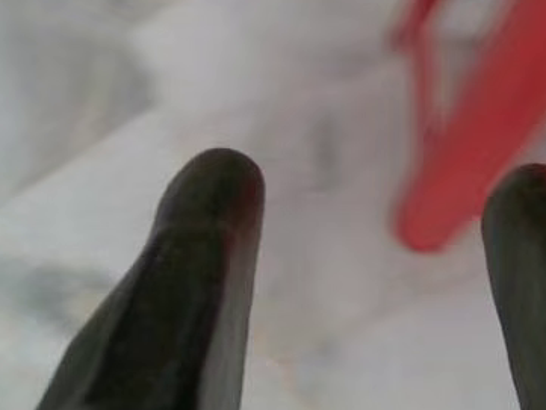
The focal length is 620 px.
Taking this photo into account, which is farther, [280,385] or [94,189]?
[94,189]

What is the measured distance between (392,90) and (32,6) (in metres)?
0.524

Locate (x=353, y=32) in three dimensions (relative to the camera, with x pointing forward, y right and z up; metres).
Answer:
(0.877, 0.115, 0.247)

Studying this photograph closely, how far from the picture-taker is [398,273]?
2.486 feet

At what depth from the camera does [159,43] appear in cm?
87.8

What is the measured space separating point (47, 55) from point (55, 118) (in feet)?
0.328

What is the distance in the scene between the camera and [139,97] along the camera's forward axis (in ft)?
2.789

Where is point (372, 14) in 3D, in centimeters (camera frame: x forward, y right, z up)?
(88.7, 14.5, 27.7)

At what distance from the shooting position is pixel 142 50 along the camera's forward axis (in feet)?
2.867

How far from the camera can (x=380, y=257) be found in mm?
765

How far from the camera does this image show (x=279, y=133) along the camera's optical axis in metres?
0.824

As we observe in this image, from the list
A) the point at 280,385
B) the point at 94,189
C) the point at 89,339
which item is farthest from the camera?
the point at 94,189

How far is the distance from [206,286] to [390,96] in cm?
80.5

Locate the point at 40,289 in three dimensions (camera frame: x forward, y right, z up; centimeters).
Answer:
(76.1, -27.0, -9.9)

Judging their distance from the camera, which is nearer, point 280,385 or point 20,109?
point 280,385

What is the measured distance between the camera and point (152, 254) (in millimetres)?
73

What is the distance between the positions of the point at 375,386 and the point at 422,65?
1.232 ft

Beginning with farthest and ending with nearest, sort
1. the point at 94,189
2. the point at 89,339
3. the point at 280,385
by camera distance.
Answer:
the point at 94,189 > the point at 280,385 > the point at 89,339

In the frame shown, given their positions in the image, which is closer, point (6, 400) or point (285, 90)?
point (6, 400)

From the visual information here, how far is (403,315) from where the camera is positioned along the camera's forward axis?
73.6 cm

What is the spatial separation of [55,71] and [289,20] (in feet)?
1.083

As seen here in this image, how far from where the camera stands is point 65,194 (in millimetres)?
810

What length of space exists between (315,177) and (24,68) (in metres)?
0.425
